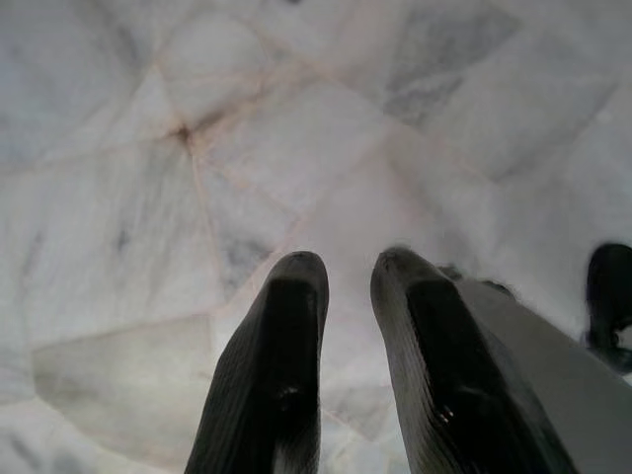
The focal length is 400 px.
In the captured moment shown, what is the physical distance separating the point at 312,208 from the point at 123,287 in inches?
14.53

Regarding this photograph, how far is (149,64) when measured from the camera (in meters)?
0.762

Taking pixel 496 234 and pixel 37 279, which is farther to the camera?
pixel 37 279

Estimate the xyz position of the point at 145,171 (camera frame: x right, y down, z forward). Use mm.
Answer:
(-315, -116, 727)

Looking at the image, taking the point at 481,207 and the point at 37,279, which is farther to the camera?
the point at 37,279

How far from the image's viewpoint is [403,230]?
658mm

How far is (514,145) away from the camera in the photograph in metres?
0.641

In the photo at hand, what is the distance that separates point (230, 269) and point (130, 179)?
10.10 inches

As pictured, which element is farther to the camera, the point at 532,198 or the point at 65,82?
the point at 65,82

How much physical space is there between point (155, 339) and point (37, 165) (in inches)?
17.42

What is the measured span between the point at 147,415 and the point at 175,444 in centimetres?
7.1

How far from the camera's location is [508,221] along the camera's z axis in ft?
2.091

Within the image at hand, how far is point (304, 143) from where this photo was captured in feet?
2.247

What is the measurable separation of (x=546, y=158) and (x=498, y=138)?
8.2 centimetres

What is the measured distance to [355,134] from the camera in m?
0.675

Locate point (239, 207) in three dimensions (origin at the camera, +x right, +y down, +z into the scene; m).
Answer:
(-0.136, -0.047, 0.692)

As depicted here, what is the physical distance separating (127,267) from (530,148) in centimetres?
71.8

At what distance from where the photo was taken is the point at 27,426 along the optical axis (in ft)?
2.400

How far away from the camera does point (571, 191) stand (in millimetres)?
627

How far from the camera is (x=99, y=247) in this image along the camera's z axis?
2.391ft

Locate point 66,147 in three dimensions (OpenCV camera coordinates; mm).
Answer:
(-502, -174, 792)
